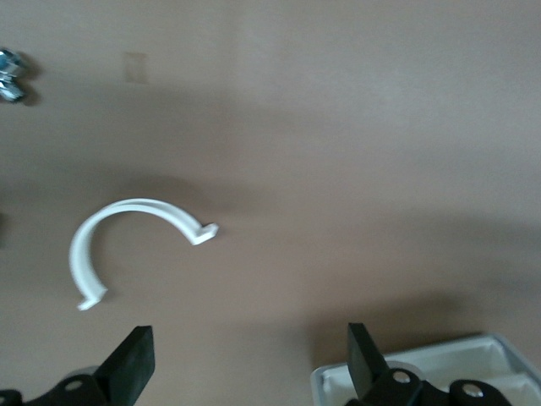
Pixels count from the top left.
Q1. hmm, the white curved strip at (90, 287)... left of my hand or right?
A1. left

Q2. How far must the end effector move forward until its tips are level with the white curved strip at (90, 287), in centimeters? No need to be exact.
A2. 23

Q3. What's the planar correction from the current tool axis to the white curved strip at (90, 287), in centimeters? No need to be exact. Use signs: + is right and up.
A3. (-21, -6)

